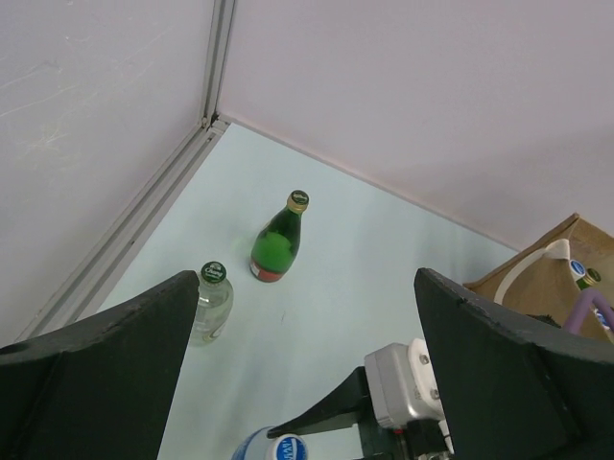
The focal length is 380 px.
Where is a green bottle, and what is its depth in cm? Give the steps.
Location: (278, 241)
Opposite edges: (265, 227), (299, 244)
Apparent size = sqrt((299 - 265)^2 + (244 - 227)^2) = 38 px
Real size ≈ 5.4 cm
Depth = focal length * real size / apparent size = 380 * 5.4 / 38 = 54.0 cm
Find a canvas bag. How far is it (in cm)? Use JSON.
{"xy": [544, 287], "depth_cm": 54.0}
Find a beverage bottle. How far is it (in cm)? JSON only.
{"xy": [216, 294], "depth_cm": 42.6}
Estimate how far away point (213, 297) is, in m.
0.43
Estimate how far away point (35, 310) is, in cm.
49.7
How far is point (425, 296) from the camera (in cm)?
13.7
